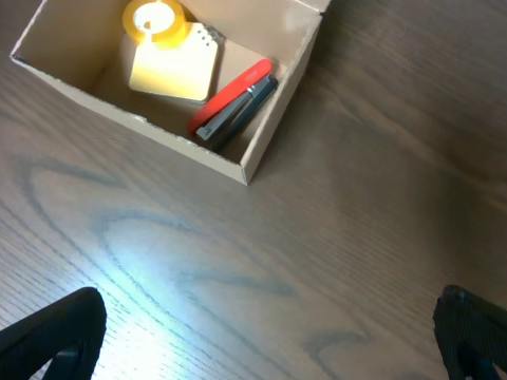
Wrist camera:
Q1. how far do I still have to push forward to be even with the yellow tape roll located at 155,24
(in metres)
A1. approximately 0.297m

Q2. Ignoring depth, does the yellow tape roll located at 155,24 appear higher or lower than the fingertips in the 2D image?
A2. higher

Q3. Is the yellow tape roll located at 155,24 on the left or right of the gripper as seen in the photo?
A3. left

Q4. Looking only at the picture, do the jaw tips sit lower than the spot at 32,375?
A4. no

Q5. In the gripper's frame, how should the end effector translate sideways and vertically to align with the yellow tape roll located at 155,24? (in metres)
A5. 0.110m left / 0.079m up

